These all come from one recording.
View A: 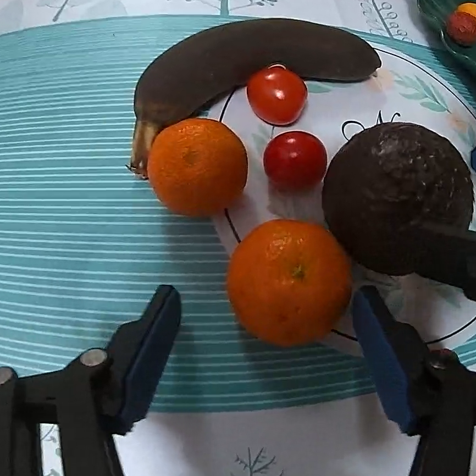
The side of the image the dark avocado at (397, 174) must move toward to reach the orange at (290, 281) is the left.
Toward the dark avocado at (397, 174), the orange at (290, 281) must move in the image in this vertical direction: up.
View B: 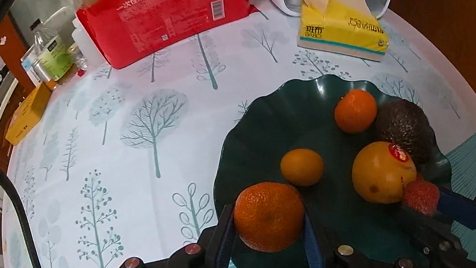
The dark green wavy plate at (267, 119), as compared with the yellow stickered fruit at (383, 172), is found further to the left in the image.
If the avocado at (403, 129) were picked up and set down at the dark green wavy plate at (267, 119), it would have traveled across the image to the left.
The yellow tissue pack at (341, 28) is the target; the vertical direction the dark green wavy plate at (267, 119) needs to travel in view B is up.
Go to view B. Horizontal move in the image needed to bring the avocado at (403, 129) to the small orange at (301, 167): left.
